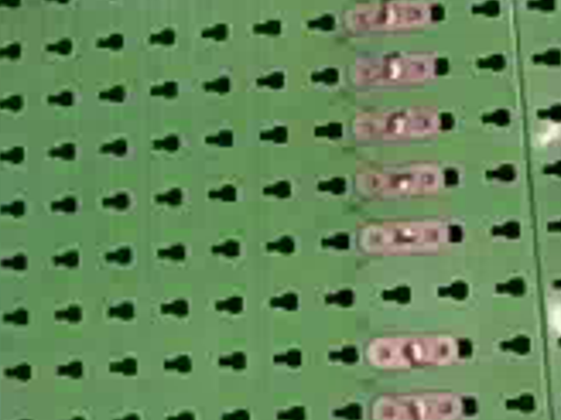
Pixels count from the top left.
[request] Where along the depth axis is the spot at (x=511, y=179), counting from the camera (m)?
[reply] 0.660
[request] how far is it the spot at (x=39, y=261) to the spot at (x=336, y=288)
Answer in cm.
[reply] 27.7
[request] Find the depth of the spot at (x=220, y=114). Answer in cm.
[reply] 68.2
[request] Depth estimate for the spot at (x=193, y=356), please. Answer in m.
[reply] 0.683
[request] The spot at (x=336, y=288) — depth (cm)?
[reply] 66.1
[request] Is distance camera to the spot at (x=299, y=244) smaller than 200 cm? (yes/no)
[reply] yes
